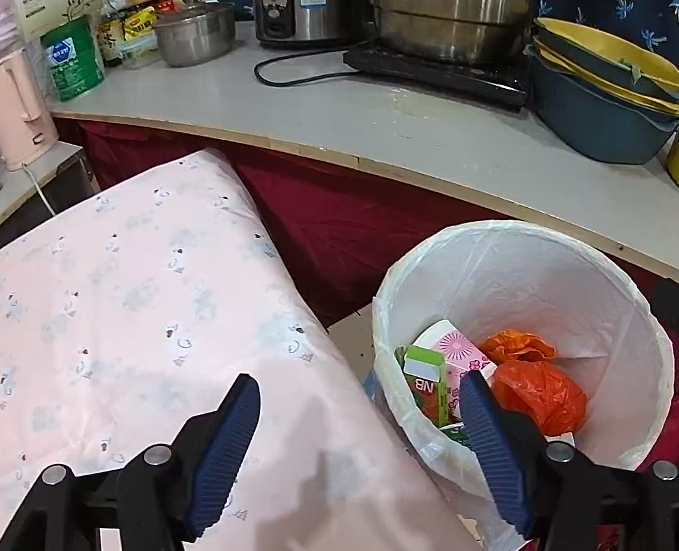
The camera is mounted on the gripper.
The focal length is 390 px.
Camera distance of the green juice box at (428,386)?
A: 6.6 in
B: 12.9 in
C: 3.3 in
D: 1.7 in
B
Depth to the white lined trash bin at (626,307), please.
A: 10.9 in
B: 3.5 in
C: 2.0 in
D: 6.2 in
A
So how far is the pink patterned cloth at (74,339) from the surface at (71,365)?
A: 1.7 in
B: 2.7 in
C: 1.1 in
C
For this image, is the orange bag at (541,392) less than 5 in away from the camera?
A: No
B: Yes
A
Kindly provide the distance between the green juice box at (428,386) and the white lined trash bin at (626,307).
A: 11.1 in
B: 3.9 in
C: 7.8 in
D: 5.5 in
C
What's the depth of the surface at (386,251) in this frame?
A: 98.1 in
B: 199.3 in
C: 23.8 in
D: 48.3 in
C
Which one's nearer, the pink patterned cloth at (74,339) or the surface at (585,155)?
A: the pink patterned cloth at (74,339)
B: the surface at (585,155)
A
